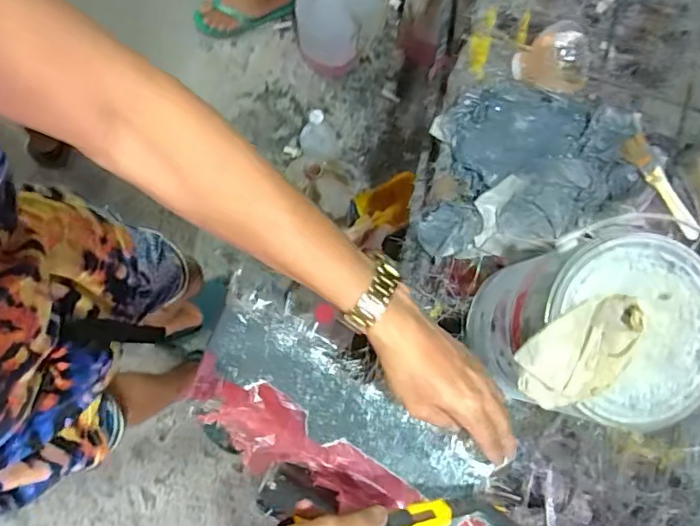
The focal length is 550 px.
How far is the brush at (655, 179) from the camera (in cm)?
65.8
